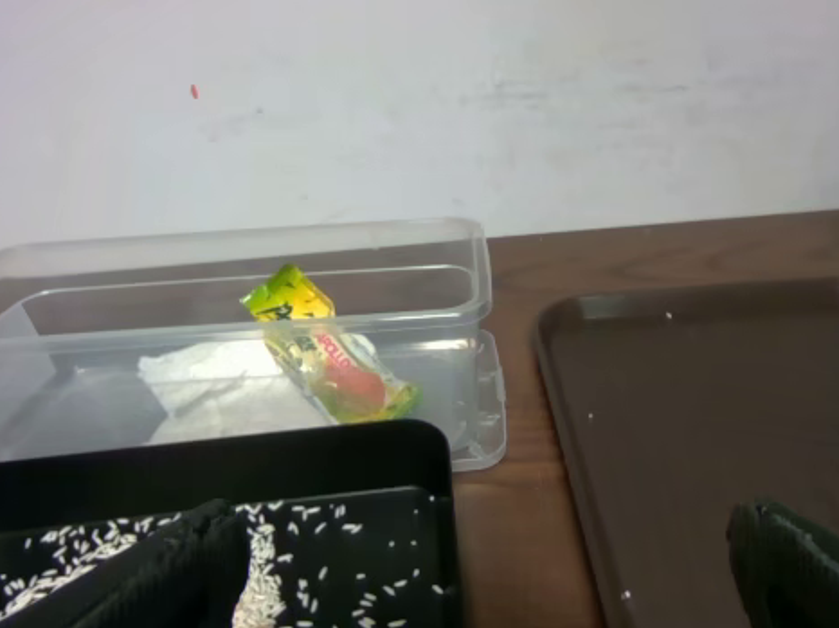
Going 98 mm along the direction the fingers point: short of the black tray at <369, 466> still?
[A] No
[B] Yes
B
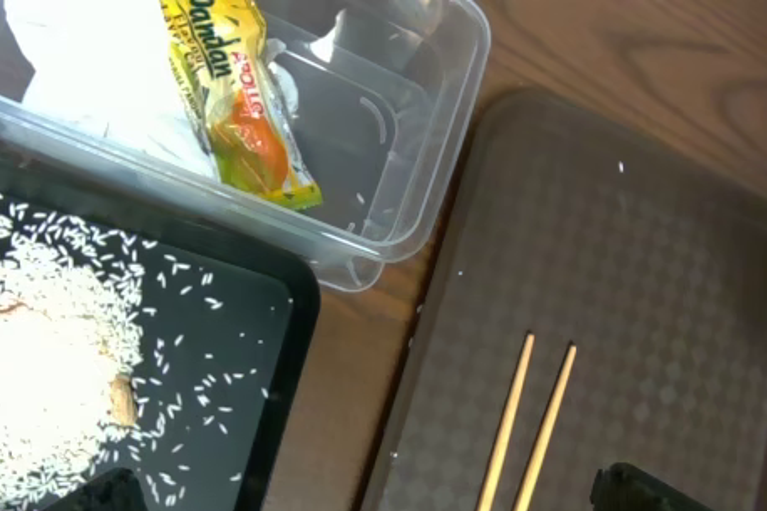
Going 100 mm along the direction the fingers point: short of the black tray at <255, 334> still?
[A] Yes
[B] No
A
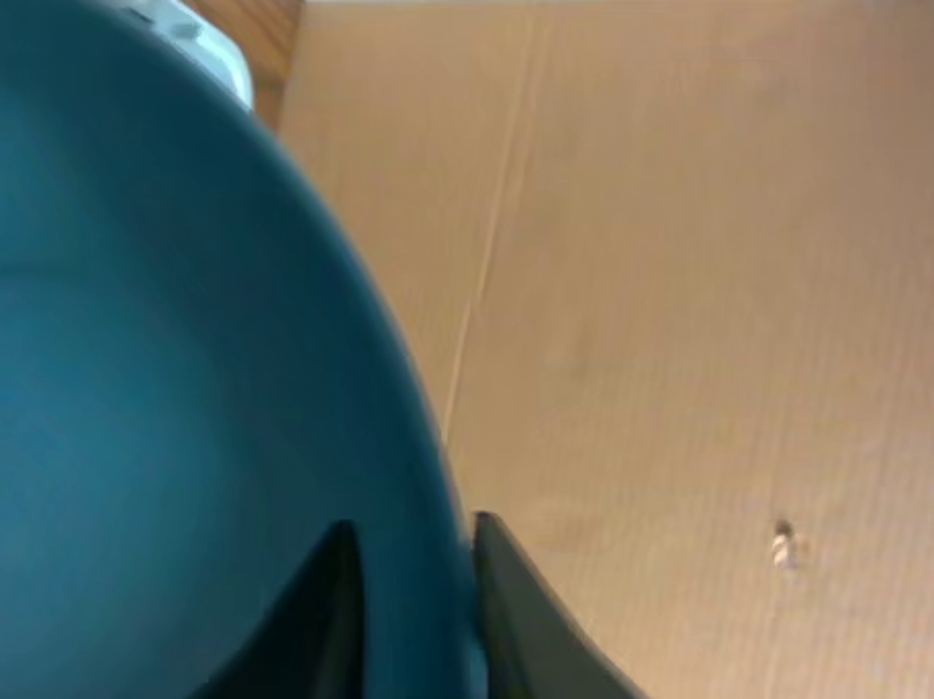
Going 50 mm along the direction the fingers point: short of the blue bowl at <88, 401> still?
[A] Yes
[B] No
B
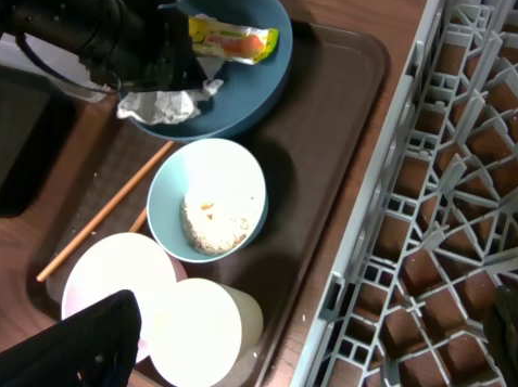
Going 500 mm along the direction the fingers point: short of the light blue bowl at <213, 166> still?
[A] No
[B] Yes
A
